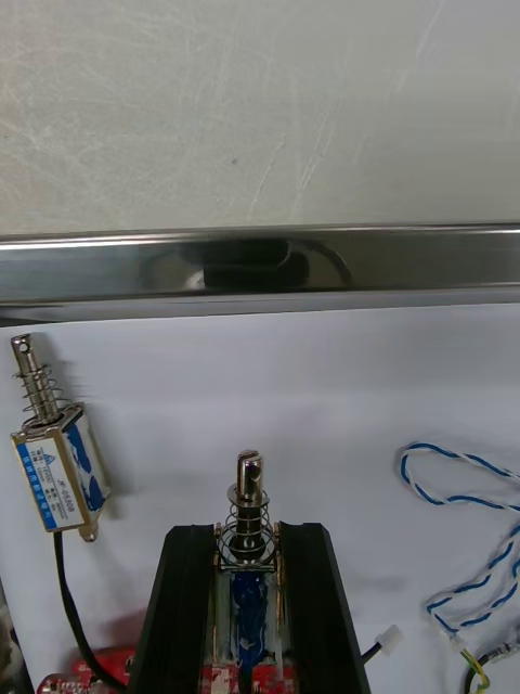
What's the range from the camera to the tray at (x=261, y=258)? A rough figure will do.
Approximately 8 centimetres.
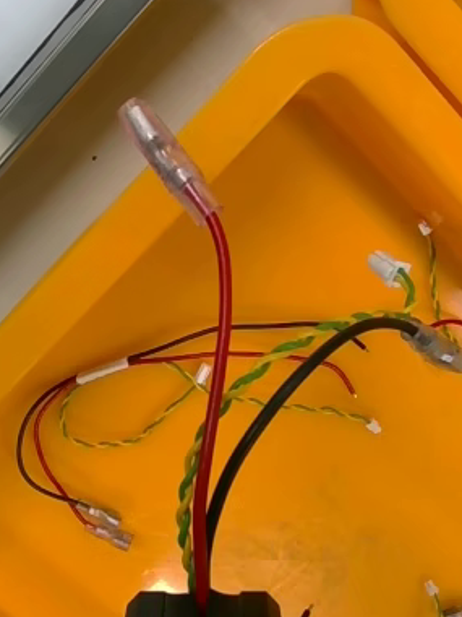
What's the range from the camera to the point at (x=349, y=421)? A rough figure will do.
Approximately 28 centimetres.
